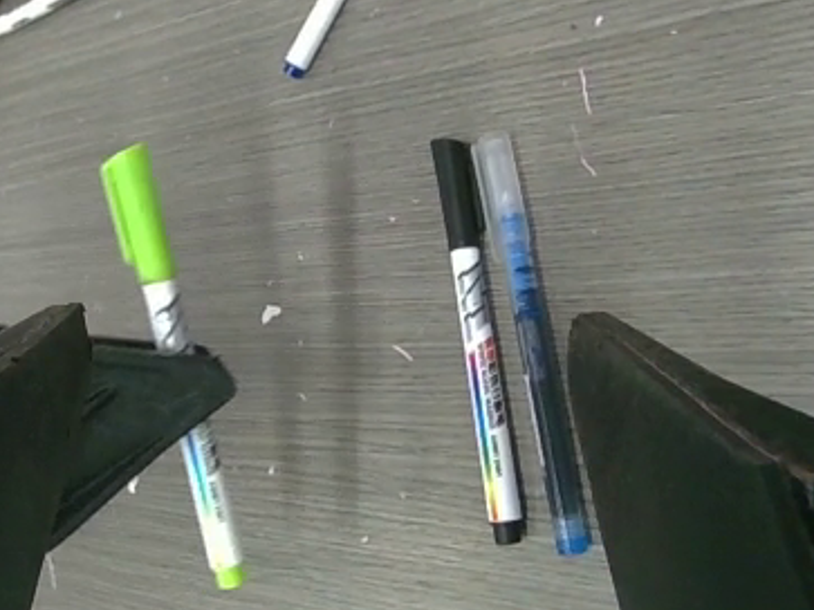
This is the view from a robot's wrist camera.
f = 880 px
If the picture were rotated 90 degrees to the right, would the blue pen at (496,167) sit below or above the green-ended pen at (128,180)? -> Below
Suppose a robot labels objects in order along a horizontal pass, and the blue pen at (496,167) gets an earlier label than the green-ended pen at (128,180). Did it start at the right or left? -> Right
